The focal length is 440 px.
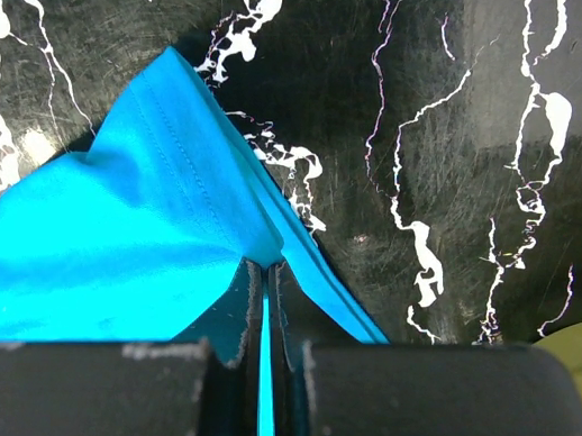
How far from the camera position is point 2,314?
0.218 metres

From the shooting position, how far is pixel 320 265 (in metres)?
0.212

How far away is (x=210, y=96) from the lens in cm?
16.9

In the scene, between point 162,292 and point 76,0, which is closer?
point 76,0

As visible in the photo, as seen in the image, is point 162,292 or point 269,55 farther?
point 162,292

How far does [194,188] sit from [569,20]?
0.146 metres

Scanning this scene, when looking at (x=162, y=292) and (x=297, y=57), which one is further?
(x=162, y=292)

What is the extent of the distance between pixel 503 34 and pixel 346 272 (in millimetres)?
123

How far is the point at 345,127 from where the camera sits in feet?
0.596

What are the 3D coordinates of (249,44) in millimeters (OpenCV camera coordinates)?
(-16, -66, 166)

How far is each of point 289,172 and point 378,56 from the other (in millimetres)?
60

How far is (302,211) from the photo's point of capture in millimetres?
204

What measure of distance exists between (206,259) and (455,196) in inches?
4.37

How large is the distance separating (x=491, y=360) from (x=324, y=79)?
5.98 inches

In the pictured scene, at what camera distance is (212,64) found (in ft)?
0.559

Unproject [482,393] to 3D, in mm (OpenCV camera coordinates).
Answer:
(14, 13, 33)

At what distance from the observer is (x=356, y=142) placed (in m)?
0.185

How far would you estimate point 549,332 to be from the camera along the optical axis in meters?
0.235

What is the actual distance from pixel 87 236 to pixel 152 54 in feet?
0.267

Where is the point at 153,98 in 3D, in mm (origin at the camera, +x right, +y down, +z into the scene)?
(-53, -46, 164)

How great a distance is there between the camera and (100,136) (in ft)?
0.568
